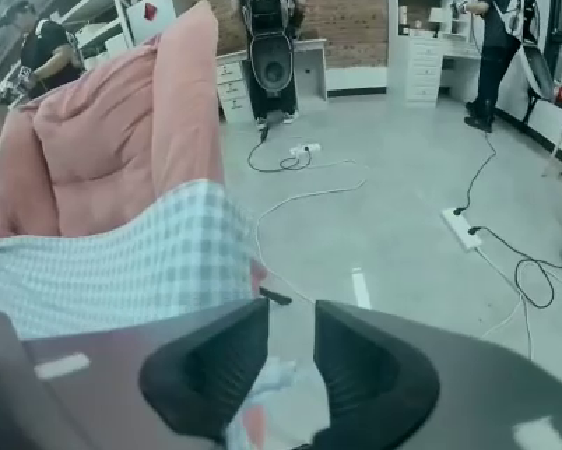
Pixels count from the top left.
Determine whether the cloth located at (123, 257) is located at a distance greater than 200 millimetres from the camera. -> yep
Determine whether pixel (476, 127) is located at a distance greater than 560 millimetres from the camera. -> yep
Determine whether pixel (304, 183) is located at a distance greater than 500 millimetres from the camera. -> yep
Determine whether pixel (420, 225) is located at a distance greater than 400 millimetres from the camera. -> yep
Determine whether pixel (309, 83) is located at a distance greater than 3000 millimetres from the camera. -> nope
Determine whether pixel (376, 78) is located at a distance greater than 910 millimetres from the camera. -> yep
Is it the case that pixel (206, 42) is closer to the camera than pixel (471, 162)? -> yep
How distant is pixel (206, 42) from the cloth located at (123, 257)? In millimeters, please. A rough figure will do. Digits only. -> 320
